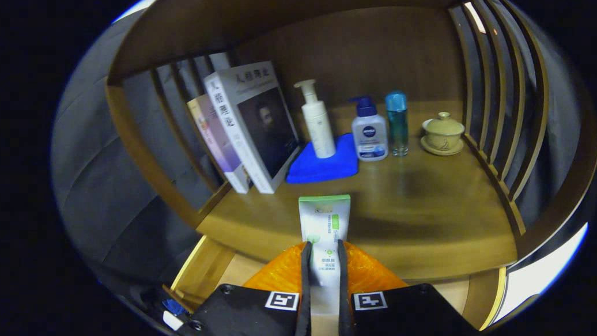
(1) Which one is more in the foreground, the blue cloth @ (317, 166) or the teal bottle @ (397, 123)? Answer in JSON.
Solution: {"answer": "teal bottle"}
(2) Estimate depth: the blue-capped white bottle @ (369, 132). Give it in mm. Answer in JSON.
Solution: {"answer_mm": 306}
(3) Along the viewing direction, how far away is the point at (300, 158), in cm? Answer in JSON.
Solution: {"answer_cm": 39.0}
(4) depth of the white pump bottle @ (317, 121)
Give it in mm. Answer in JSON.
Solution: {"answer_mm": 341}
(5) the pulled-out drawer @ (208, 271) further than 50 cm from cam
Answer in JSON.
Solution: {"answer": false}
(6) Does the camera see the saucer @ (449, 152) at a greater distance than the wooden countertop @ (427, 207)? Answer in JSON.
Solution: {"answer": true}
